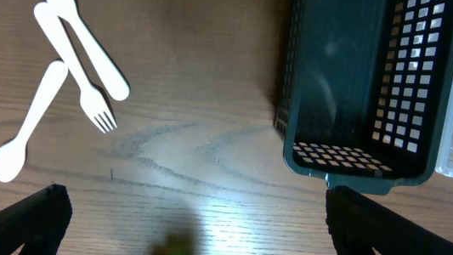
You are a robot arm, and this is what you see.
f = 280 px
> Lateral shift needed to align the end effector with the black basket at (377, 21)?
right by 202 mm
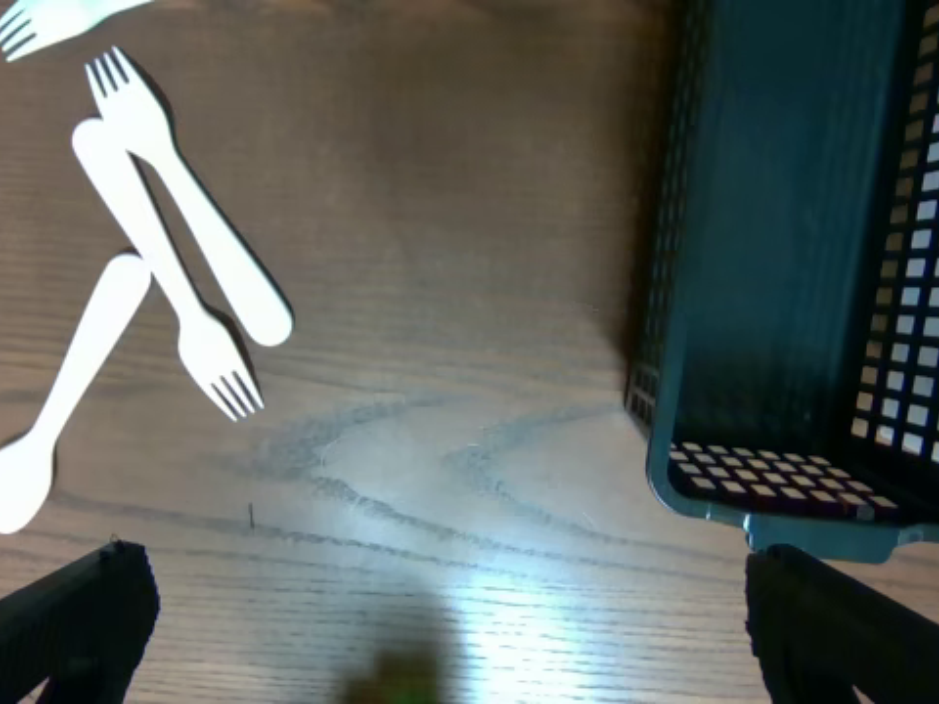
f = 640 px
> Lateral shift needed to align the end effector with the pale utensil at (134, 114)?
left by 147 mm
